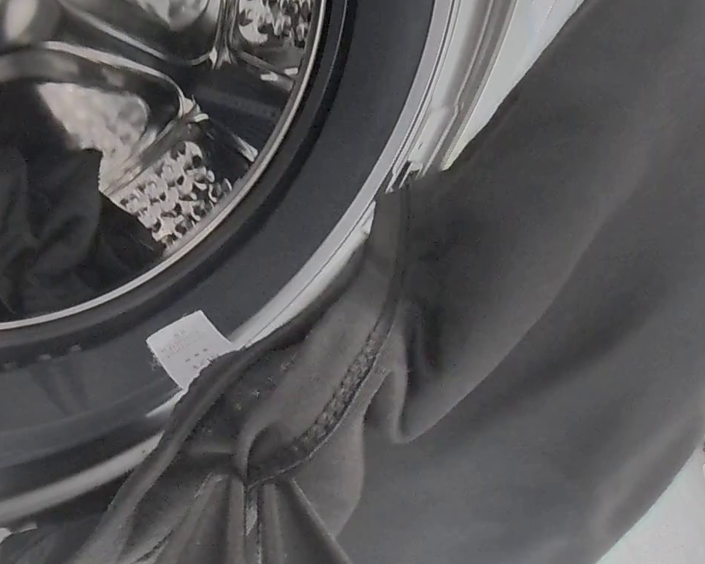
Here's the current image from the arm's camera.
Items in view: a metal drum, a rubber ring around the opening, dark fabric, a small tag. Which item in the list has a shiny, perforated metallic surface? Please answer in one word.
Drum
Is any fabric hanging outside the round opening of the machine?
Yes, dark fabric is.
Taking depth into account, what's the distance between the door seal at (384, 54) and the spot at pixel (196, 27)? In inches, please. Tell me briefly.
About 11.9 inches, straight-line.
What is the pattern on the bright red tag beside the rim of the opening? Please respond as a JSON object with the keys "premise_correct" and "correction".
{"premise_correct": false, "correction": "The tag beside the rim is white, not bright red, and bears faint printed marks."}
